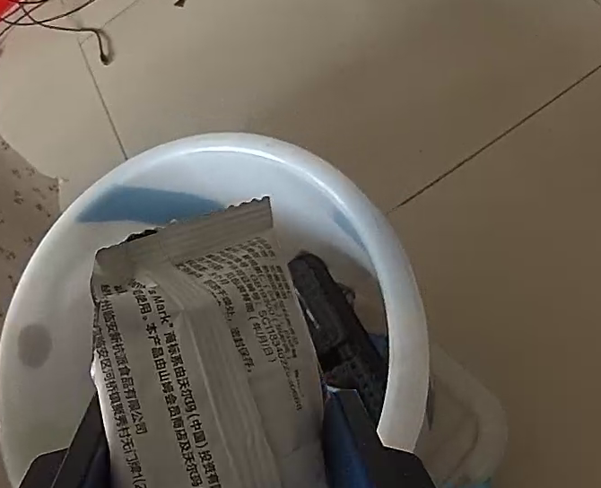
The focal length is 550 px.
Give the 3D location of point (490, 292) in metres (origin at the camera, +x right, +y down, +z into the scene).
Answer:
(0.168, 0.041, 0.467)

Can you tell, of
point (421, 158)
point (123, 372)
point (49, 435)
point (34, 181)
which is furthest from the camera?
point (421, 158)

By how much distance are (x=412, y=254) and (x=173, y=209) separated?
297 millimetres

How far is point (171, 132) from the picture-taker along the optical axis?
0.672 m

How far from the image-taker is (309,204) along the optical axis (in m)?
0.228

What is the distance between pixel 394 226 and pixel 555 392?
0.701 feet

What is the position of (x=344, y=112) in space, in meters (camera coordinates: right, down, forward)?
(0.051, -0.144, 0.596)

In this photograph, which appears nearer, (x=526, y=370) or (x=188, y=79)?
(x=526, y=370)

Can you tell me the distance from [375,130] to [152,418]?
51.5 centimetres

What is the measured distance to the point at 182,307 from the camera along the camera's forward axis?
0.102 m

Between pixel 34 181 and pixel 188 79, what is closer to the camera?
pixel 34 181

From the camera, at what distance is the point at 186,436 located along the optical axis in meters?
0.092

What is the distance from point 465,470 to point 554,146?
33.7cm

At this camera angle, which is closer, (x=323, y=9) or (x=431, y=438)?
(x=431, y=438)

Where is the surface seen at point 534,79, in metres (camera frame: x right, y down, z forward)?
(0.252, -0.174, 0.536)

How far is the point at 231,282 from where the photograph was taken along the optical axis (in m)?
0.110

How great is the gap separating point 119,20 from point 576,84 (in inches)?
27.05

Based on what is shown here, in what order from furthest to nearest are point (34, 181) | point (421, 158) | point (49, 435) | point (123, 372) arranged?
point (421, 158)
point (34, 181)
point (49, 435)
point (123, 372)

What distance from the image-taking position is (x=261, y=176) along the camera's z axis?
228 mm

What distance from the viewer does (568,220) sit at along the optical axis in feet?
1.536

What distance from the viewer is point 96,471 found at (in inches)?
3.30

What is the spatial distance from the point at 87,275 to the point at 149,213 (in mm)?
44

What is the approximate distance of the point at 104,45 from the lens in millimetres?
808
